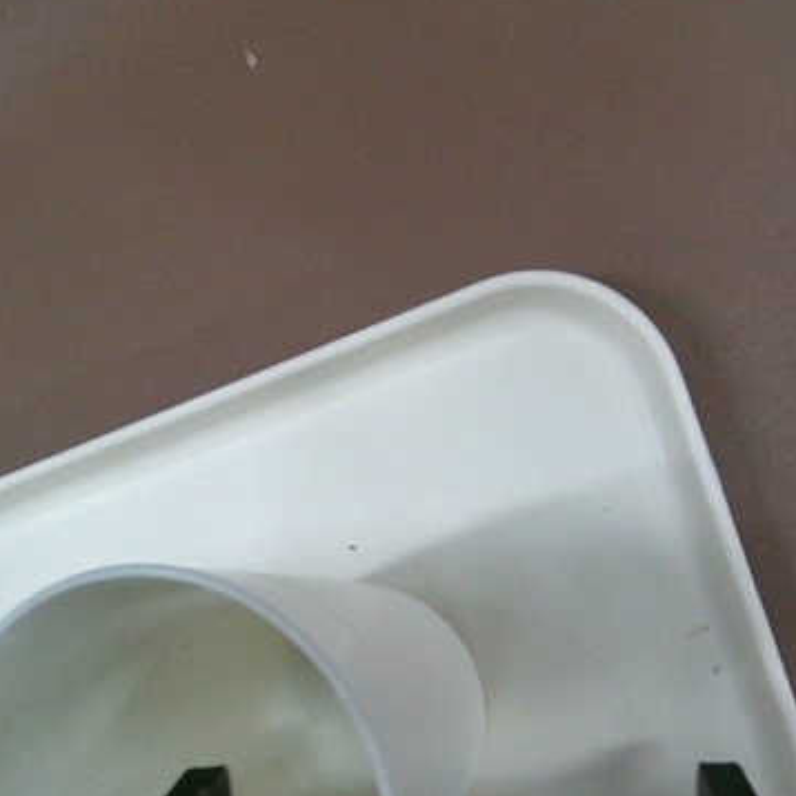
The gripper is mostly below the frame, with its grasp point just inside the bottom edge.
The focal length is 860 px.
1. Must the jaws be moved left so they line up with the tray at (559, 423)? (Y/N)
N
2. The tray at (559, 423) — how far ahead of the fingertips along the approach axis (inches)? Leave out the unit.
1.4
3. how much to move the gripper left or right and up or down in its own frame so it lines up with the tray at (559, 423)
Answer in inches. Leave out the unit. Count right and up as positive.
0.8, 2.6
